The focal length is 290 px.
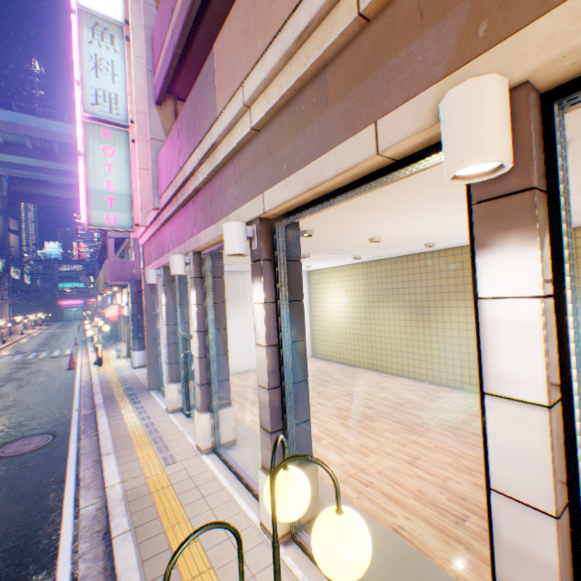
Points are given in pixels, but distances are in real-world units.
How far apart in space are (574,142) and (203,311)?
5992mm

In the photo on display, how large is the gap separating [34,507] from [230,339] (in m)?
7.97

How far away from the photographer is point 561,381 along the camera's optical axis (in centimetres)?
161

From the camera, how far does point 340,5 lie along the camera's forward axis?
2376 mm

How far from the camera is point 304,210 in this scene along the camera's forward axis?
134 inches

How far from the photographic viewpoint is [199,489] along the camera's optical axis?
4.99 metres

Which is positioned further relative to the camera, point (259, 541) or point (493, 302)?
point (259, 541)

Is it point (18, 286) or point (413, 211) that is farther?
point (18, 286)

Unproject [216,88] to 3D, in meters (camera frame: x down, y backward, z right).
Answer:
(-2.92, -4.27, -1.07)

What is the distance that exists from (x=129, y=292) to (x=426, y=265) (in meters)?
14.3

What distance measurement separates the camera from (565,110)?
5.96 ft

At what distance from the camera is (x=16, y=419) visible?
930cm

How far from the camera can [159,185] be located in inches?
296

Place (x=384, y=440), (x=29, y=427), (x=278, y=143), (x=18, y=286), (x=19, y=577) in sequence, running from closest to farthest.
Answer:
(x=278, y=143) < (x=19, y=577) < (x=384, y=440) < (x=29, y=427) < (x=18, y=286)

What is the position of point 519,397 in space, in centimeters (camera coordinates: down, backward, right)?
(59, -161, 126)

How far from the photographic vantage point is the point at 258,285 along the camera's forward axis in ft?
13.1

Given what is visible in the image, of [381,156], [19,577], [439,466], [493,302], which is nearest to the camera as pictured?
[493,302]

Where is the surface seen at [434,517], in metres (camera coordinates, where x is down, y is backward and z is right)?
(3.16, -4.09, 2.00)

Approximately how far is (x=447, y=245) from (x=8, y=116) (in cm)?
5067

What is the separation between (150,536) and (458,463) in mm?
5126

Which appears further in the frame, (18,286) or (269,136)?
(18,286)

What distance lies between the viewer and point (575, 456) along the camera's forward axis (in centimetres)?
157

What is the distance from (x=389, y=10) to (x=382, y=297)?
9.85 metres
